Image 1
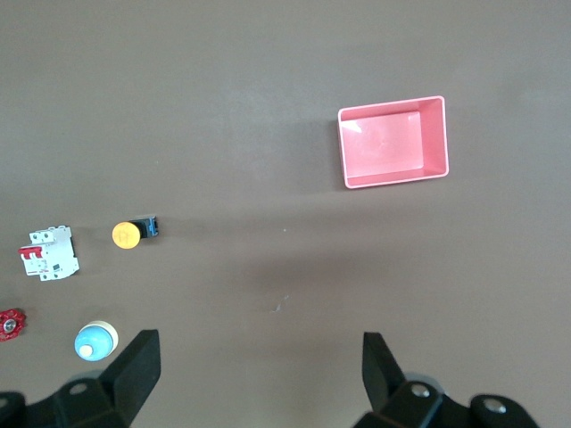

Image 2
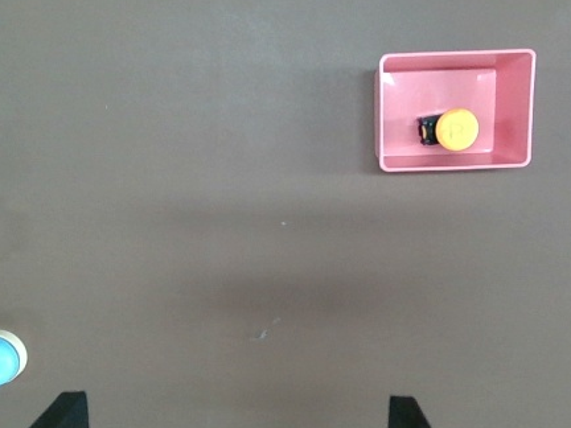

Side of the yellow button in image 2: right.
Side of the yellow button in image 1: left.
